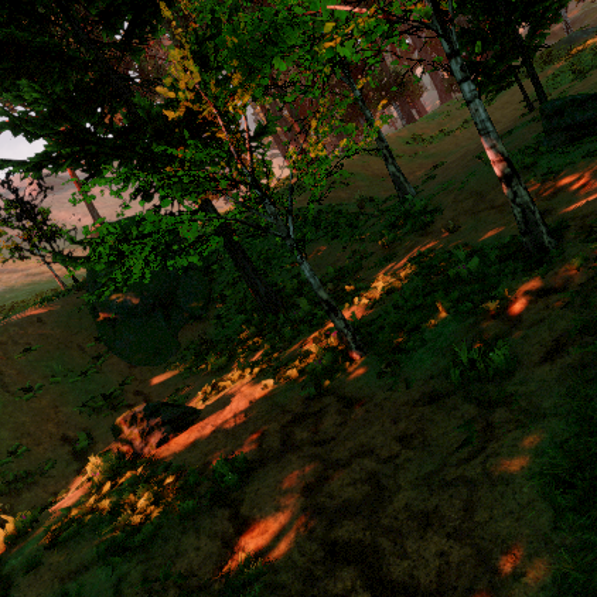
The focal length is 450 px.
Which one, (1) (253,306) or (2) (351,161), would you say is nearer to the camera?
(1) (253,306)

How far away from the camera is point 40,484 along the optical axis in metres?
11.1

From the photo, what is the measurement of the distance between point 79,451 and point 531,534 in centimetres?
1153

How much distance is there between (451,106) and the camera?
31651mm

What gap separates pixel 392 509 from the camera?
4.25m

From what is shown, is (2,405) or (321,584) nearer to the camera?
(321,584)

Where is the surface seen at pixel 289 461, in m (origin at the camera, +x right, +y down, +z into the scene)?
(-0.10, 2.09, 5.83)

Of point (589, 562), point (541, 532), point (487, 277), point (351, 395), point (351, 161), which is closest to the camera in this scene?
point (589, 562)

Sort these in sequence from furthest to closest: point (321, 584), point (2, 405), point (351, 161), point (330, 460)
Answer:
point (351, 161) > point (2, 405) > point (330, 460) > point (321, 584)

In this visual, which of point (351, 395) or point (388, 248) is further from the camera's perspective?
point (388, 248)

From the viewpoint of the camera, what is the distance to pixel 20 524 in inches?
262

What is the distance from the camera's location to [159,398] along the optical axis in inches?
510

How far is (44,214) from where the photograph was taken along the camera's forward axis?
78.4ft

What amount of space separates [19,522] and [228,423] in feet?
10.3

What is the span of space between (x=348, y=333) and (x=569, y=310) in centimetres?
317

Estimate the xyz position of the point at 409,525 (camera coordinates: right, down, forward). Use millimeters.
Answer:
(987, 2001, 3963)

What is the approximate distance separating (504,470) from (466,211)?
850 centimetres

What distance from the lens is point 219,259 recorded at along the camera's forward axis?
17.7m

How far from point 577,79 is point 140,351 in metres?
24.2

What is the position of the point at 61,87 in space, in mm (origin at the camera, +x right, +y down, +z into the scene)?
(-5770, -5180, 11336)

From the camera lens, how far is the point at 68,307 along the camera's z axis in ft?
53.7

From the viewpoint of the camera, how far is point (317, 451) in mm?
5747

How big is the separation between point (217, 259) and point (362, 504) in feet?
46.9
